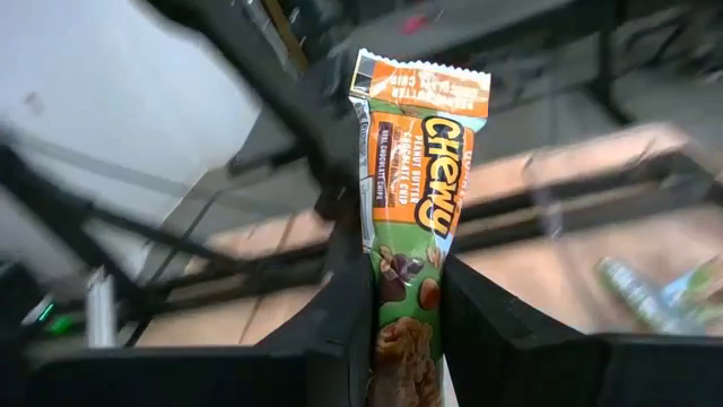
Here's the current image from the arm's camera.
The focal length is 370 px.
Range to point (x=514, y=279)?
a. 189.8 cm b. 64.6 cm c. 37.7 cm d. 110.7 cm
c. 37.7 cm
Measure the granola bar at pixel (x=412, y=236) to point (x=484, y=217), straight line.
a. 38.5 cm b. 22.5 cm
a. 38.5 cm
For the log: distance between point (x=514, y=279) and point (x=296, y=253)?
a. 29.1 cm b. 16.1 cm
a. 29.1 cm
